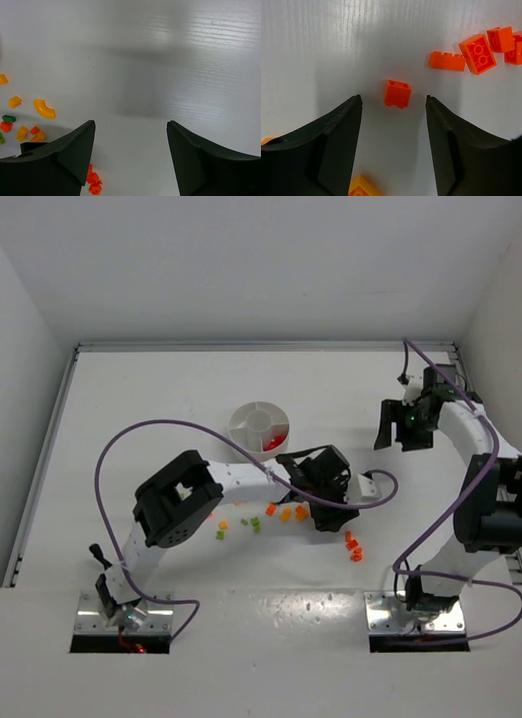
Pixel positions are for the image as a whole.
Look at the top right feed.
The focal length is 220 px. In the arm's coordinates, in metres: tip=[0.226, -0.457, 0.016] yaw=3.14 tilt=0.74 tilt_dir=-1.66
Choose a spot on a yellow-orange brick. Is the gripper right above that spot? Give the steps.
Yellow-orange brick: pixel (365, 193)
Going straight down, the gripper lands at: (392, 102)
Gap right in the image ≈ -0.022 m
Gap up in the image ≈ -0.070 m
Image right, in the arm's axes = (cos(yaw), sin(yaw)) = (cos(3.14), sin(3.14)) = (-1.000, 0.002)
Image up, in the arm's axes = (-sin(yaw), cos(yaw)) = (-0.002, -1.000)
Move = gap right × image right + gap up × image up = -0.022 × (-1.000, 0.002) + (-0.070) × (-0.002, -1.000) = (0.022, 0.070) m
New position = tip + move = (0.226, -0.457) + (0.022, 0.070) = (0.248, -0.387) m
Distance to move = √(0.022² + 0.070²) = 0.073 m
Lined up (within 0.02 m)? 0.073 ≥ 0.02, so no
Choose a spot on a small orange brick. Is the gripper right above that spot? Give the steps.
Small orange brick: pixel (398, 93)
Going straight down, the gripper lands at: (392, 102)
Gap right in the image ≈ 0.003 m
Gap up in the image ≈ 0.007 m
Image right, in the arm's axes = (cos(yaw), sin(yaw)) = (cos(3.14), sin(3.14)) = (-1.000, 0.002)
Image up, in the arm's axes = (-sin(yaw), cos(yaw)) = (-0.002, -1.000)
Move = gap right × image right + gap up × image up = 0.003 × (-1.000, 0.002) + 0.007 × (-0.002, -1.000) = (-0.003, -0.007) m
New position = tip + move = (0.226, -0.457) + (-0.003, -0.007) = (0.223, -0.464) m
Distance to move = √((-0.003)² + (-0.007)²) = 0.008 m
Lined up (within 0.02 m)? 0.008 < 0.02, so yes
